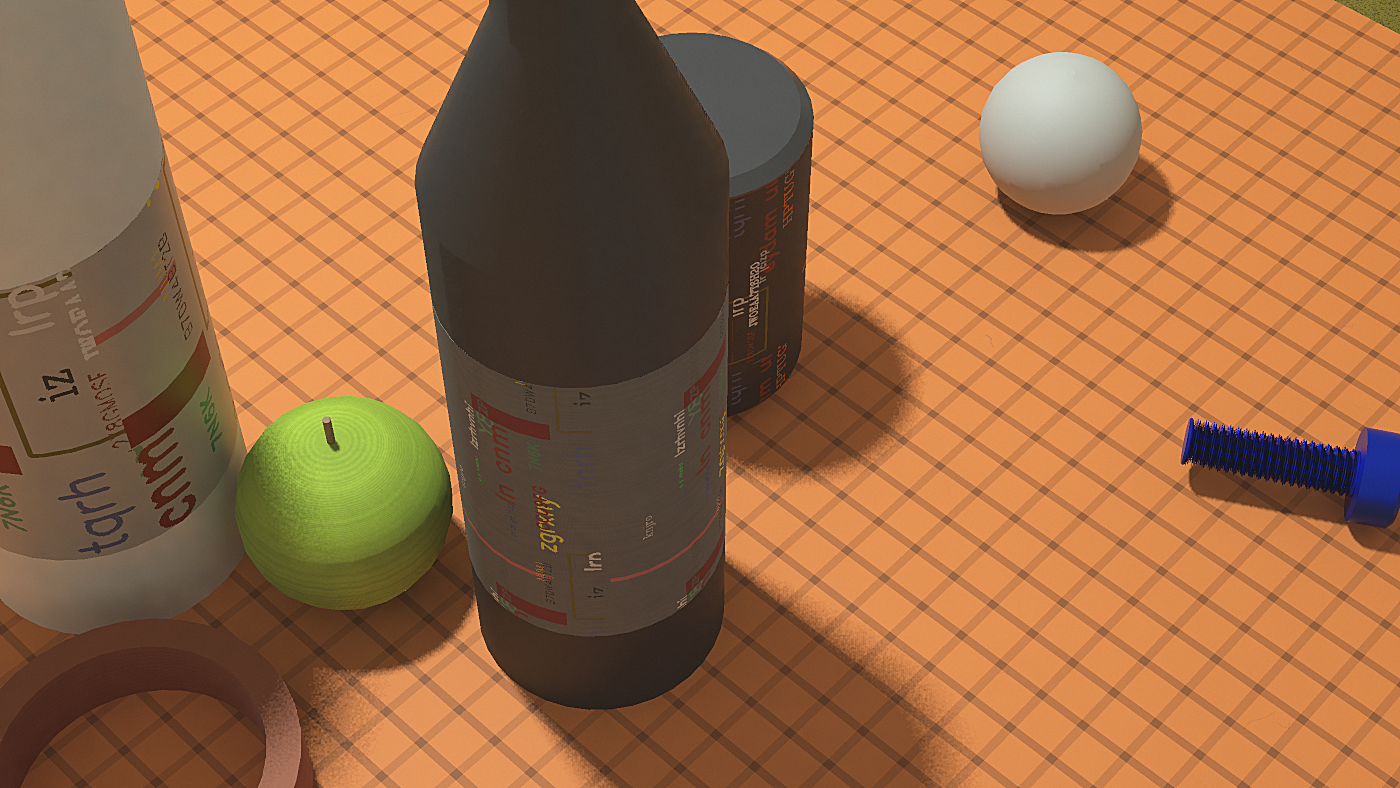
What's the spatial distance between the ball at (x=1060, y=133) and the bolt at (x=1309, y=465)?
14.2 cm.

How far away does the bolt at (x=1309, y=465) sit from the point where this was shot?
66.2 cm.

So is the ball at (x=1060, y=133) further from the camera than 200 cm, would you say?
Nope.

Any idea how far the surface at (x=1282, y=662) is from the surface at (x=787, y=126)?
22.0 cm.

What's the distance to the surface at (x=1054, y=0) from the camera position?
83.4 cm.

Is the surface at (x=81, y=192) nearer to the point the photo was taken from than the surface at (x=941, y=700)?
Yep.

